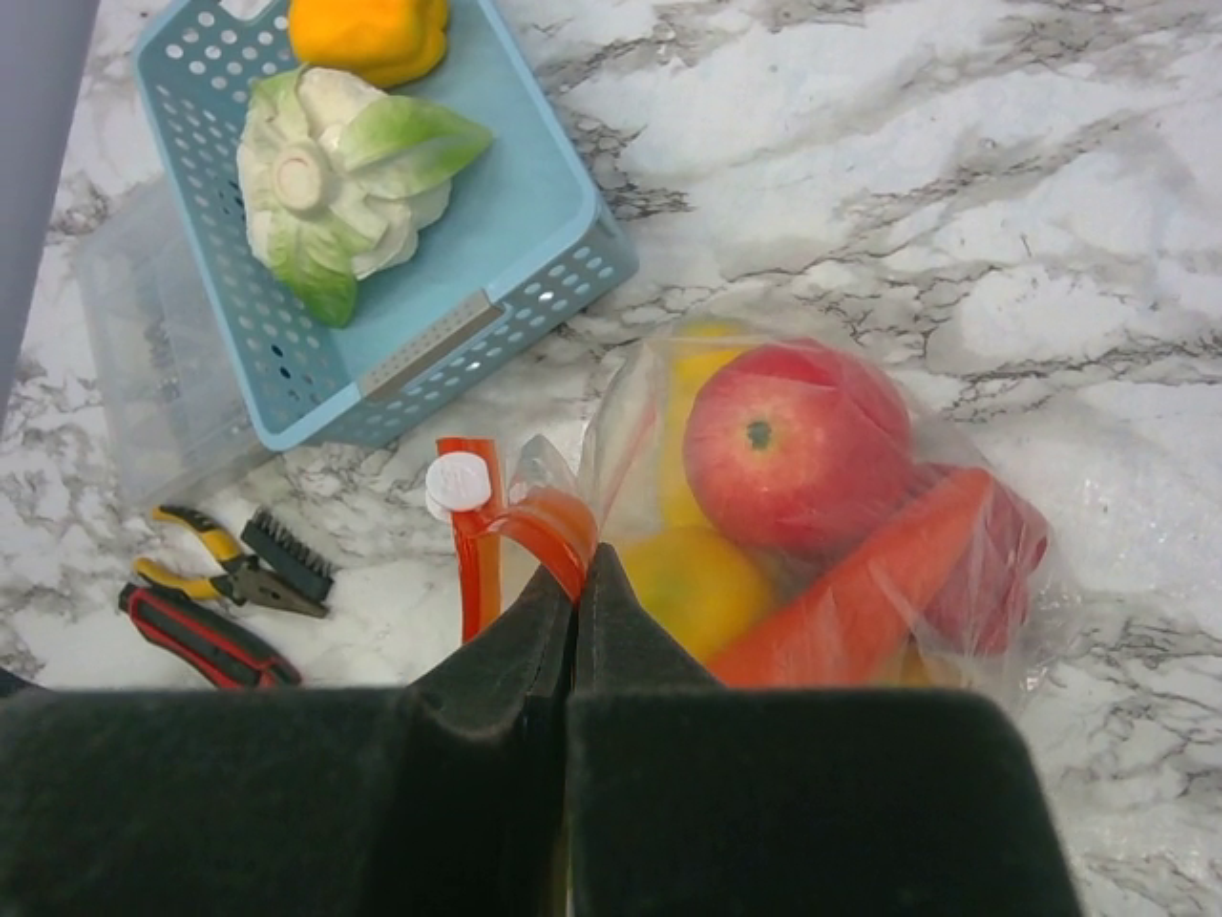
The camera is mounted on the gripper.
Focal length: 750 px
[request] will need to grip the white-green cabbage, how wide is it
Tell me briefly.
[reply] 10.7 cm
[request] In three-dimensional space, how far apart are the carrot @ 842,629 and the yellow pepper @ 388,42? Tell me briefly.
[reply] I'd say 39.5 cm.
[request] From where this photo was taken, how far away is the white-green cabbage? Tell me briefly.
[reply] The depth is 38.5 cm.
[request] how far is the blue lattice basket @ 482,304 from the white-green cabbage @ 346,163 in real life
Tell me briefly.
[reply] approx 12.7 cm
